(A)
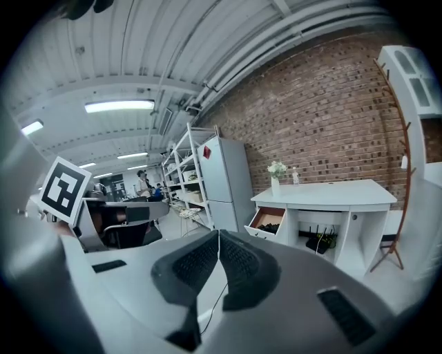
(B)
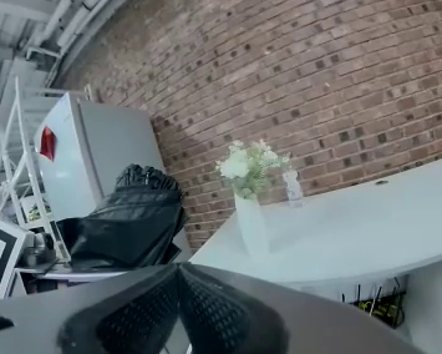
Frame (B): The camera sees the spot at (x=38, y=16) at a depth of 2.5 feet.
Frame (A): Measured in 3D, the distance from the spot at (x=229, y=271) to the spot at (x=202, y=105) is 7.8 feet.
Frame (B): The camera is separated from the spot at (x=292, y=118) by 2.9 feet.
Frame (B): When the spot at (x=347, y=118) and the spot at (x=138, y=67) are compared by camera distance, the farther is the spot at (x=138, y=67).
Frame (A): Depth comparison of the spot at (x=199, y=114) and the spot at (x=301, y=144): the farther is the spot at (x=199, y=114).
